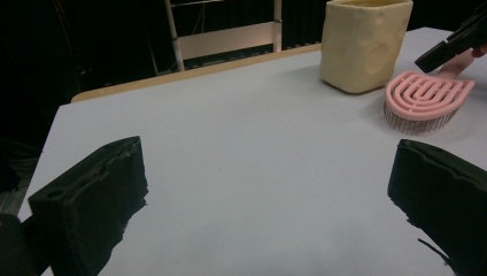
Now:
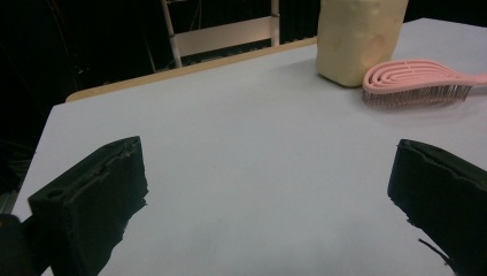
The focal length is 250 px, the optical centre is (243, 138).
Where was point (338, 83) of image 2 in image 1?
[341, 90]
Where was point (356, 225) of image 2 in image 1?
[360, 231]
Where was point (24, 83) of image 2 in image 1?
[28, 83]
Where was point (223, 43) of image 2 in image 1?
[225, 47]
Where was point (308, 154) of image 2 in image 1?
[312, 159]
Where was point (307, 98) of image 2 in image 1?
[310, 104]
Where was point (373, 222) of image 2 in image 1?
[377, 228]
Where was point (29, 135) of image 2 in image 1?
[30, 134]
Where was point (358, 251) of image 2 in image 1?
[362, 256]
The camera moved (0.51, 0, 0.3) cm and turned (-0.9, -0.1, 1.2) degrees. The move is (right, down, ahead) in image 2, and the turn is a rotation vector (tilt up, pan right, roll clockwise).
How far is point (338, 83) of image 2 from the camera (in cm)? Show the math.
Same point in image 1: (341, 90)
Lens distortion: small
Corrected for the turn = (341, 90) rotated by (0.9, 0.1, -1.2) degrees = (341, 84)
Parallax in x = 341 - 338 = 3 px, too small to triangulate
Depth by eye ~ 34.7 cm
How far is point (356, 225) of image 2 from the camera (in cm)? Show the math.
Same point in image 1: (360, 231)
Lens distortion: small
Corrected for the turn = (360, 231) rotated by (0.9, 0.1, -1.2) degrees = (362, 224)
Parallax in x = 362 - 356 = 6 px, too small to triangulate
Depth by eye ~ 17.6 cm
